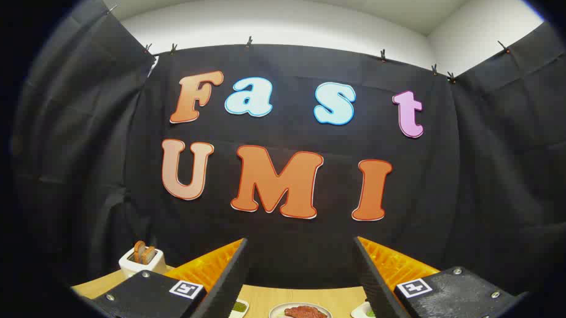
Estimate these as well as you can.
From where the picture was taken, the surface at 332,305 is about 533 millimetres away.
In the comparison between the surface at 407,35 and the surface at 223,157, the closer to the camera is the surface at 223,157.
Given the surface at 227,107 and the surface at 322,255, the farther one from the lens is the surface at 227,107.
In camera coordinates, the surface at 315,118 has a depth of 841 millimetres.
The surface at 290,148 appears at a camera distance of 829 millimetres.
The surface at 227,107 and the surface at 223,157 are 268 millimetres apart.
